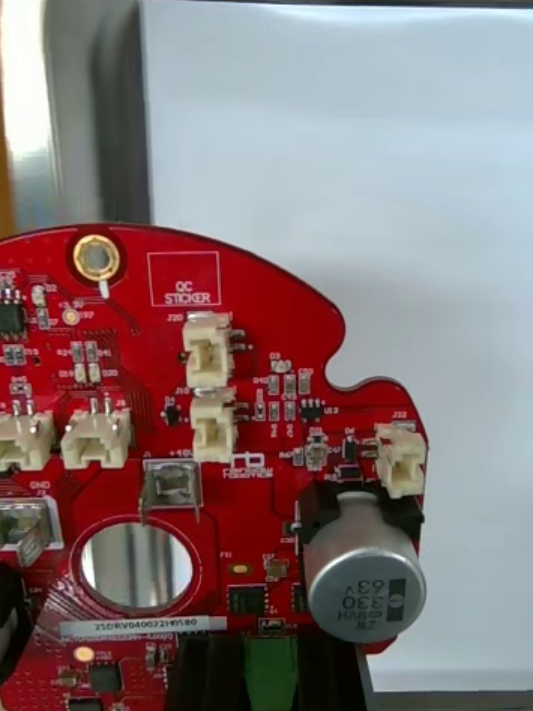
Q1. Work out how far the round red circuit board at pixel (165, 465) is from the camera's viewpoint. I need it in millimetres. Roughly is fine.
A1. 94

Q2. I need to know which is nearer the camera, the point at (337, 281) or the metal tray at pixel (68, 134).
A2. metal tray at pixel (68, 134)

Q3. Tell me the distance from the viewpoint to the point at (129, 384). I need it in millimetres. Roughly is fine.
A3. 91

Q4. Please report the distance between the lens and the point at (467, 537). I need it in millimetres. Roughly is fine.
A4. 185

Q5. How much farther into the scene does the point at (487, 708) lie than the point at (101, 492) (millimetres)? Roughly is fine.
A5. 107

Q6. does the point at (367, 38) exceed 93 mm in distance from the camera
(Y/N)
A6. Y

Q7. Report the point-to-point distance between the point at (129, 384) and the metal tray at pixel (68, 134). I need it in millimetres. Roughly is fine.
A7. 70

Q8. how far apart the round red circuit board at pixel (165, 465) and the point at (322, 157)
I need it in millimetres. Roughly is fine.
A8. 94

